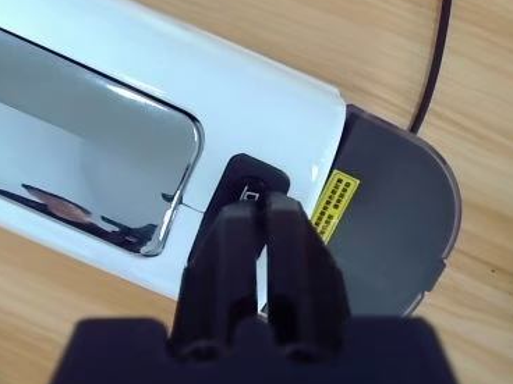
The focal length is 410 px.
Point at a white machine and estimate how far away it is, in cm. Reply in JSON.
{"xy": [84, 121], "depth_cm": 12.5}
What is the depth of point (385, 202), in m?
0.180
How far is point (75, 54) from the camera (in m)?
0.125
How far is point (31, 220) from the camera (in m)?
0.139
